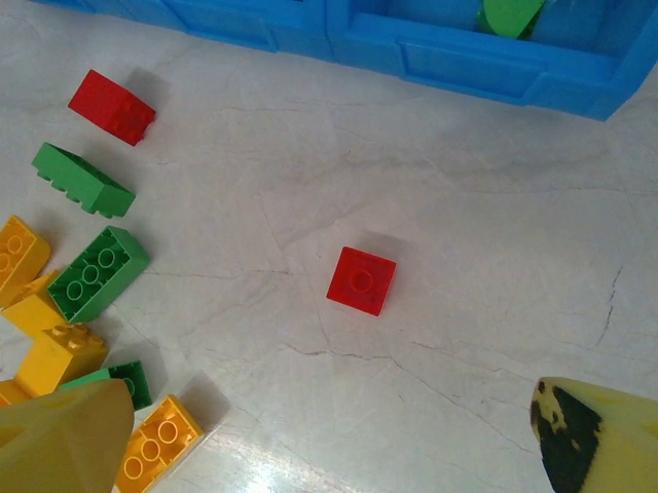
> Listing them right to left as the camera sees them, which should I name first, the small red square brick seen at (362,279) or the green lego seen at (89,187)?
the small red square brick
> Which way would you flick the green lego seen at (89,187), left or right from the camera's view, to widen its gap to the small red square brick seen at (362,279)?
left
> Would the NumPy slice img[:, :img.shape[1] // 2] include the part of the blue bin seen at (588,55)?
no
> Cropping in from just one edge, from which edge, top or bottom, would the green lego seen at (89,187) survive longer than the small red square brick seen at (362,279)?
bottom
